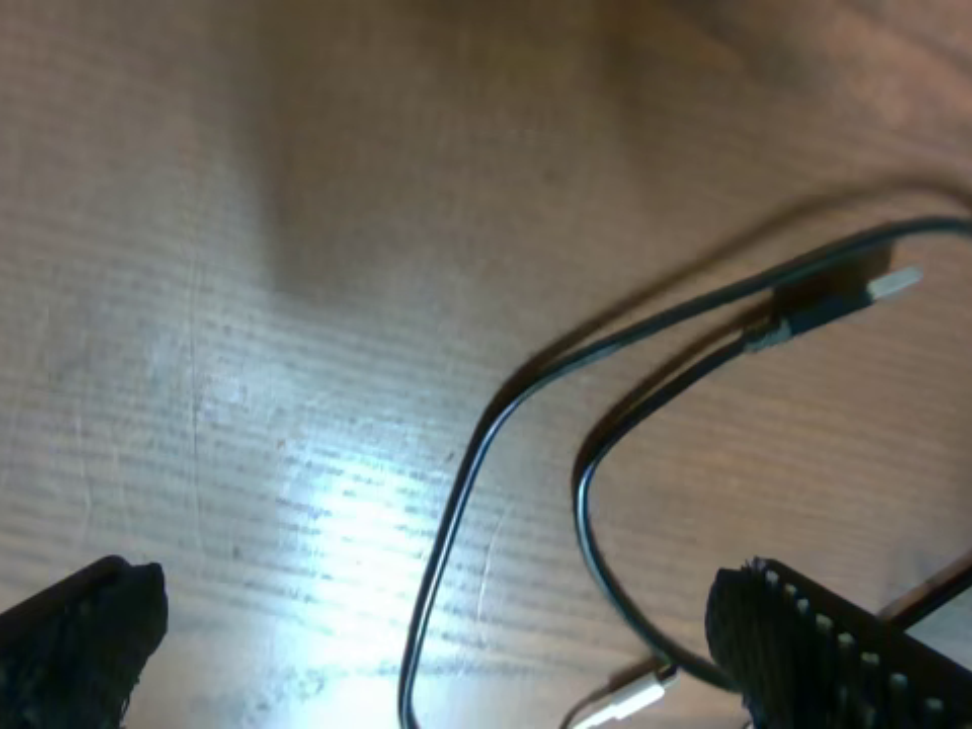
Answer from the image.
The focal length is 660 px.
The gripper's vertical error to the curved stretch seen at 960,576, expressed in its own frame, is 8.4 centimeters down.
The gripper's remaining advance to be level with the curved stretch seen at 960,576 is 9.1 centimeters.
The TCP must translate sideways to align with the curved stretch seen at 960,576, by 17.1 centimeters to the right.
